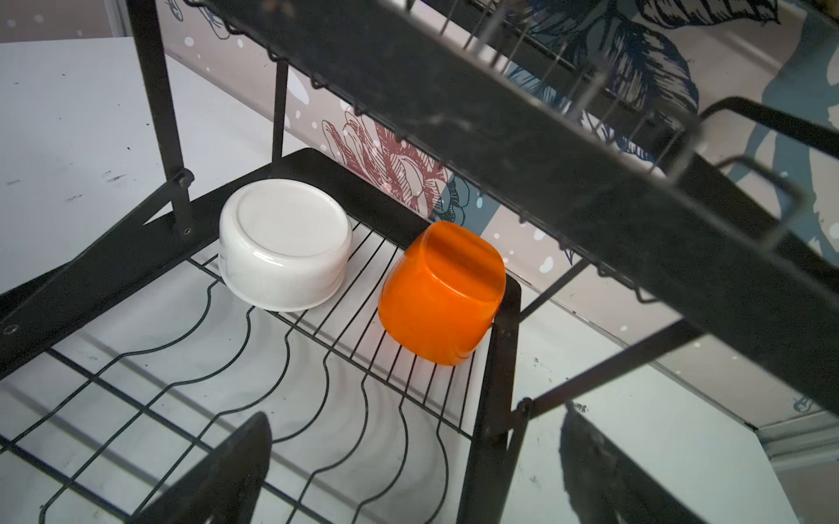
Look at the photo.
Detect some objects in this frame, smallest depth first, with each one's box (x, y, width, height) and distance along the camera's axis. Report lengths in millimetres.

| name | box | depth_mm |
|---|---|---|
| white ceramic bowl | [219, 179, 133, 132] | 225 |
| orange cup | [378, 222, 128, 143] | 235 |

